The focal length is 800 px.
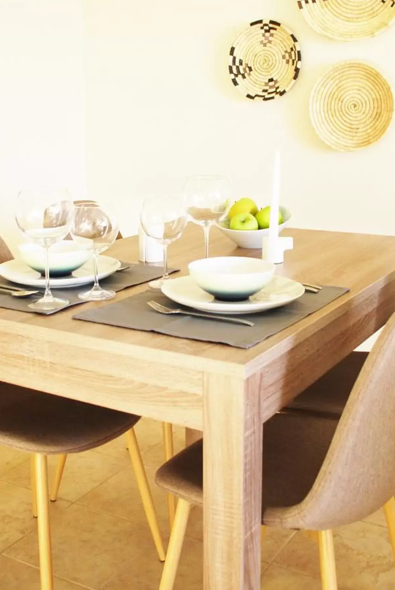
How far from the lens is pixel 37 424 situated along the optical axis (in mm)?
1763

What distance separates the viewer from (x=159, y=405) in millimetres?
1334

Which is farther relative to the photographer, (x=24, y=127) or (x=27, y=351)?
(x=24, y=127)

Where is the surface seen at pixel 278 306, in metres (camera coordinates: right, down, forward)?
(0.15, 0.02, 1.47)

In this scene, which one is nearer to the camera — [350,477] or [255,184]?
[350,477]

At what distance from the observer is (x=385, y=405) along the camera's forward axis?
1.34 metres

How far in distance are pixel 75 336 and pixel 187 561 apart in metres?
0.95

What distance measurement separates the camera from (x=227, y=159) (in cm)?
326

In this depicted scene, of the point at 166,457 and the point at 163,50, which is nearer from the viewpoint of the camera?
the point at 166,457

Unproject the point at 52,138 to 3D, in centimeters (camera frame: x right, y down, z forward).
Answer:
(-63, -68, 341)

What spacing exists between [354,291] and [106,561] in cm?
99

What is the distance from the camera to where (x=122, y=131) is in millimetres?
3501

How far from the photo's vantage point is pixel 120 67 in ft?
11.3

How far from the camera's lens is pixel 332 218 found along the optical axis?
3094 millimetres

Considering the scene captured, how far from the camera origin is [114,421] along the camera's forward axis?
1779 mm

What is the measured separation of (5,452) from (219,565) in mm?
1560

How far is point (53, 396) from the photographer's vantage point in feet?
6.31

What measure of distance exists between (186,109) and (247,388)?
2275mm

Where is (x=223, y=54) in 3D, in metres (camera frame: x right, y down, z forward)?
(0.11, -0.98, 3.18)

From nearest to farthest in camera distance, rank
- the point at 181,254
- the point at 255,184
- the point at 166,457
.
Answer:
the point at 181,254, the point at 166,457, the point at 255,184

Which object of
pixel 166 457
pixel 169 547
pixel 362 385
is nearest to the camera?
pixel 362 385

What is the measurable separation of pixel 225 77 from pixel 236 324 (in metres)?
2.03

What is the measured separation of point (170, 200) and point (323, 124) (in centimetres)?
152
